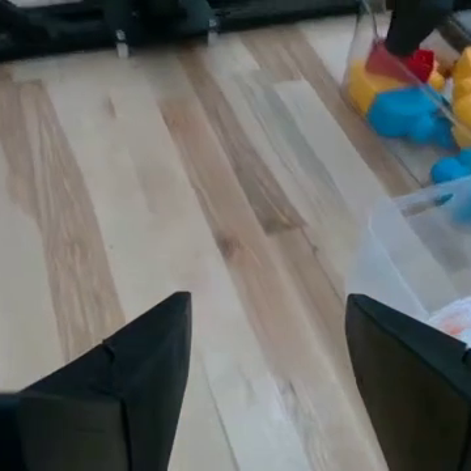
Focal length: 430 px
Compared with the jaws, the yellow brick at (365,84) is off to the right.
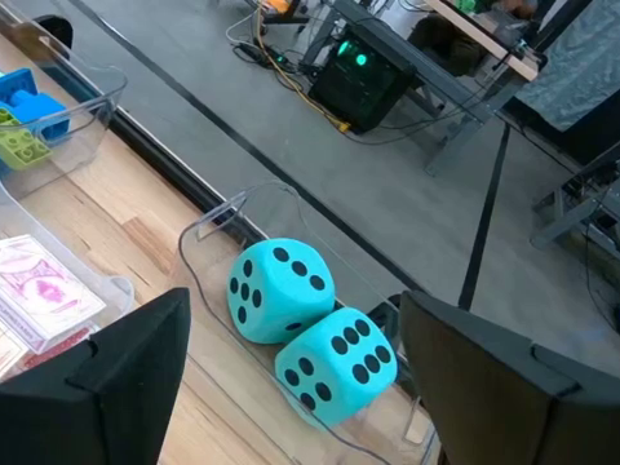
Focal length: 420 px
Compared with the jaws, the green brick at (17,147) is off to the left.
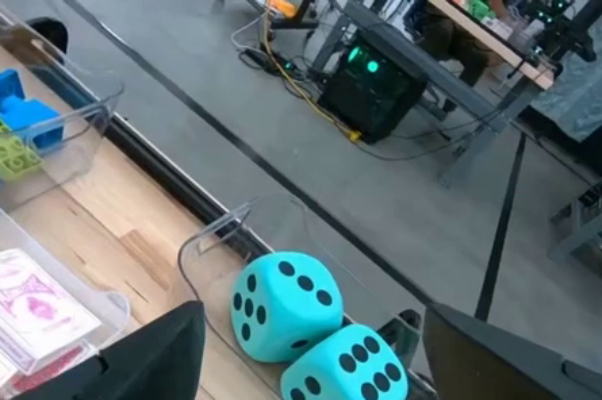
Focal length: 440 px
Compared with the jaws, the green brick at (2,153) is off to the left.
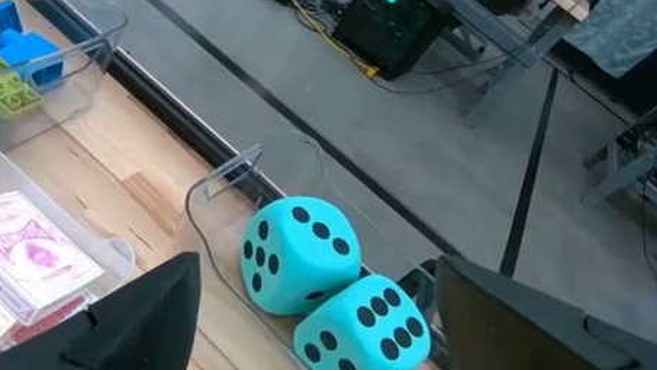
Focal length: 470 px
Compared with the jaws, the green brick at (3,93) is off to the left.
